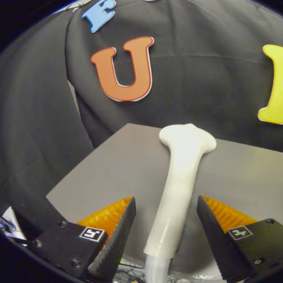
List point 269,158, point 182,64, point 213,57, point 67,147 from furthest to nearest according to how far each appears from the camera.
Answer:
point 67,147, point 182,64, point 213,57, point 269,158

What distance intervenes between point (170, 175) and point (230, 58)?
0.374 m

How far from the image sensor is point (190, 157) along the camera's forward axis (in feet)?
0.516

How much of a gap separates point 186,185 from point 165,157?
73 mm

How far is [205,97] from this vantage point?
34.8cm

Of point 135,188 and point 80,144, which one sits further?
point 80,144

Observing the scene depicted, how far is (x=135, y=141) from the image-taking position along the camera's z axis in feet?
0.795

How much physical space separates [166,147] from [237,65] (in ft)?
1.075

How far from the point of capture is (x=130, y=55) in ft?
1.196

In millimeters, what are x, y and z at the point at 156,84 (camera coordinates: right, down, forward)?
(40, -210, 398)

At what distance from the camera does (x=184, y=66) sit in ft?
1.032

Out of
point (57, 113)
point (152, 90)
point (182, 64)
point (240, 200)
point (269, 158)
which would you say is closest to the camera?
point (240, 200)

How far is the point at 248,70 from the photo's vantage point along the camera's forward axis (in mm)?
227

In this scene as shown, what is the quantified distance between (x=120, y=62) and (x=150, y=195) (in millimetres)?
473

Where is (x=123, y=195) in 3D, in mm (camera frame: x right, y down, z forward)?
(-25, 74, 152)

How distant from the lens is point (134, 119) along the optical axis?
1.774ft

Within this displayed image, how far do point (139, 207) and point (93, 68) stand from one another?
57.4 centimetres

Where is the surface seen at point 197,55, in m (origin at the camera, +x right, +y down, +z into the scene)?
(0.138, -0.277, 0.273)

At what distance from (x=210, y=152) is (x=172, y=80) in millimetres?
289

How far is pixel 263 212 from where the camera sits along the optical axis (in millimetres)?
83

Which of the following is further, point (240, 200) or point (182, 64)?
point (182, 64)

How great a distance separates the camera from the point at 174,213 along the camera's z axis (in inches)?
4.13

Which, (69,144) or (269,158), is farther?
(69,144)
